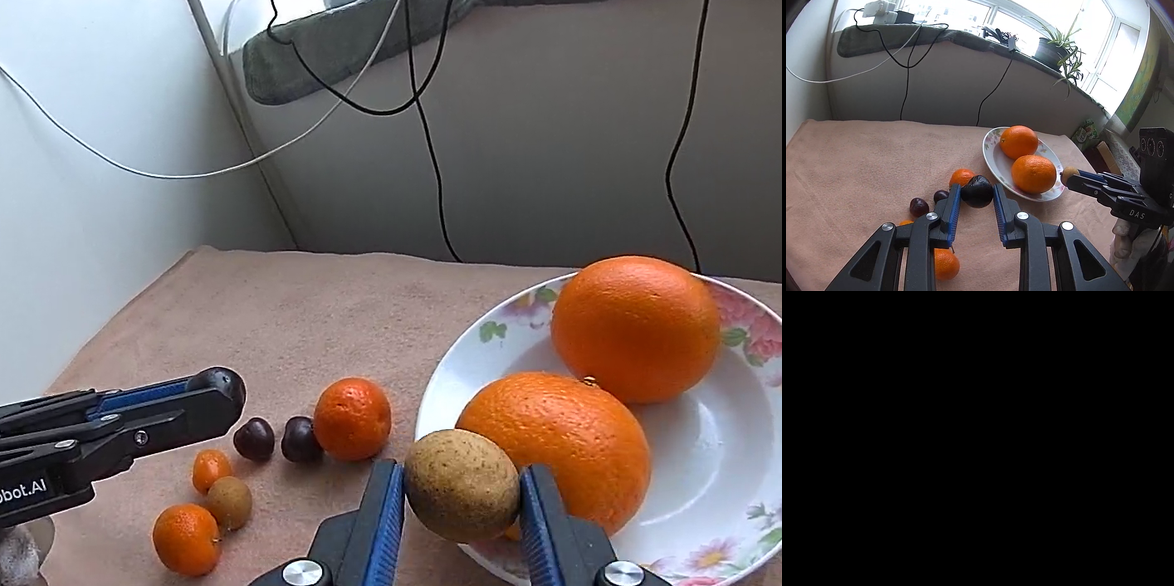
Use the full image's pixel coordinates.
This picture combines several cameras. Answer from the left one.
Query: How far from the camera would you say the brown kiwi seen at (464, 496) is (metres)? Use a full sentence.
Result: Measured from the camera, the brown kiwi seen at (464, 496) is 0.112 m away.
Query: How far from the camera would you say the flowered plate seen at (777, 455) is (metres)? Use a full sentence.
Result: Measured from the camera, the flowered plate seen at (777, 455) is 0.175 m away.
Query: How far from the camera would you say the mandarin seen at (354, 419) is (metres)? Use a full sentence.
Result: Measured from the camera, the mandarin seen at (354, 419) is 0.237 m away.
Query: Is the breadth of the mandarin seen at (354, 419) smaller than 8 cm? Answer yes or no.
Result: Yes
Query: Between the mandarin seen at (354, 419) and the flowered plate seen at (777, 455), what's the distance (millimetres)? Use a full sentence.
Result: As the crow flies, the mandarin seen at (354, 419) to the flowered plate seen at (777, 455) is 189 mm.
